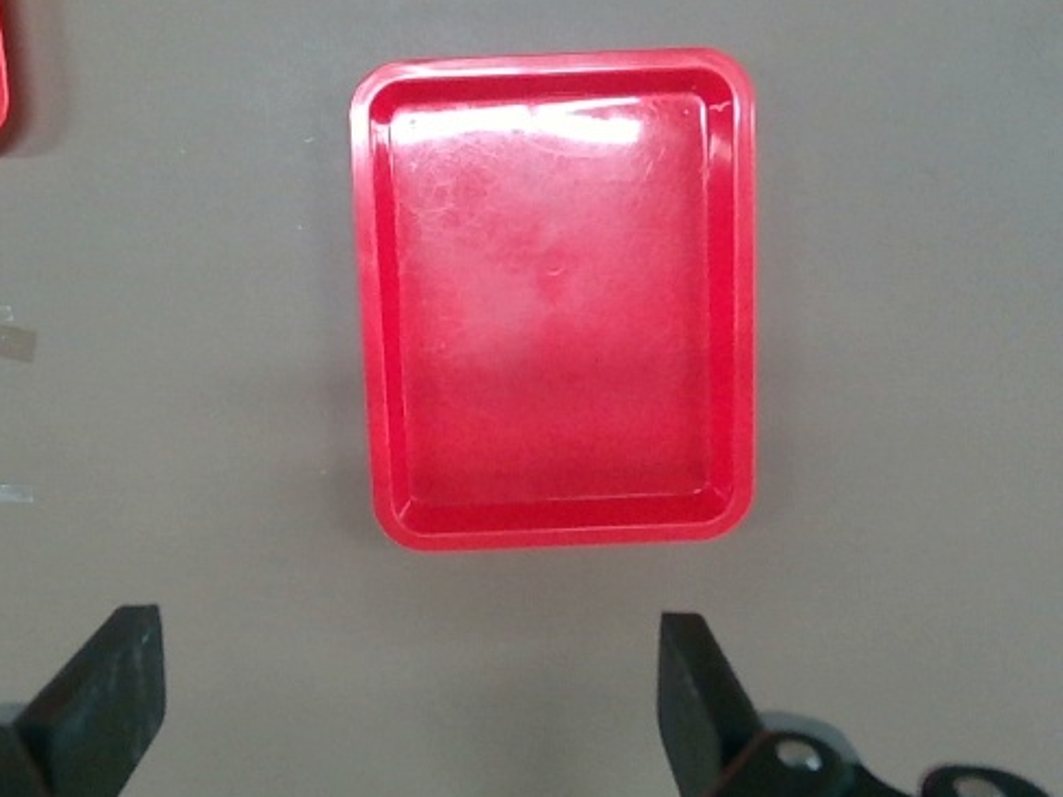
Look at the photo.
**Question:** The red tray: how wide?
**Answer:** 26.7 centimetres

